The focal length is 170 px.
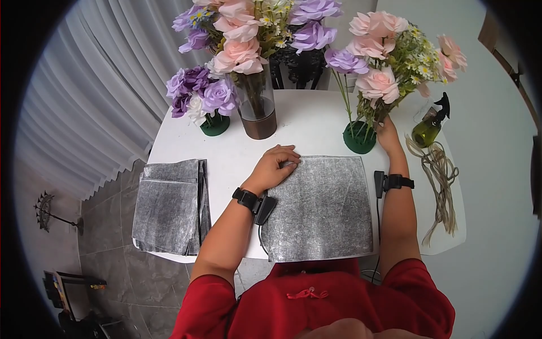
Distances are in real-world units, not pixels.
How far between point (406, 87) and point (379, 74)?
0.202 feet

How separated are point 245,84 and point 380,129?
0.34m

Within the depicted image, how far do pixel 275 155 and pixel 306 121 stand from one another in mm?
187

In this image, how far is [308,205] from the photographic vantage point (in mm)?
421

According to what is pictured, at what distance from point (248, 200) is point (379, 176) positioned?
326mm

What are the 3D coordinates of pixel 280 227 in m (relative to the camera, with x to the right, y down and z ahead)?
(0.004, 0.122, 0.397)

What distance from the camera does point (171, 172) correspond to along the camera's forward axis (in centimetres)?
46.8

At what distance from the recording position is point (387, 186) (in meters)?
0.38

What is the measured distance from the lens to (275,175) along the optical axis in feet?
1.32

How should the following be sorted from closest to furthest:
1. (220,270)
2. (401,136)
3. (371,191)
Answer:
1. (220,270)
2. (371,191)
3. (401,136)

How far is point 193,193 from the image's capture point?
0.43 meters

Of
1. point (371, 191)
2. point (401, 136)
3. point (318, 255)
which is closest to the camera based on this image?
point (318, 255)

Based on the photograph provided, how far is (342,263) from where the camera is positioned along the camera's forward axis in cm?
46.2

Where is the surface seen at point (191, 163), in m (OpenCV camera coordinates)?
(-0.260, -0.033, 0.464)

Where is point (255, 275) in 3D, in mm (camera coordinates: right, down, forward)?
(-162, 672, 1014)

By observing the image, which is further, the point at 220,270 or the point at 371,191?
the point at 371,191

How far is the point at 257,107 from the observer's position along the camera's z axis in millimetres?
419

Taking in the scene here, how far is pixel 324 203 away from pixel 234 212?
217 mm

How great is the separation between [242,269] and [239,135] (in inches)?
35.83

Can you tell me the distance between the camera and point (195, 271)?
284 mm

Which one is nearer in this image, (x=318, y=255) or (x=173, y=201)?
(x=318, y=255)

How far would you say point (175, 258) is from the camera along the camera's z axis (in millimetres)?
373

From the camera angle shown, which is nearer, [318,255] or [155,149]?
[318,255]
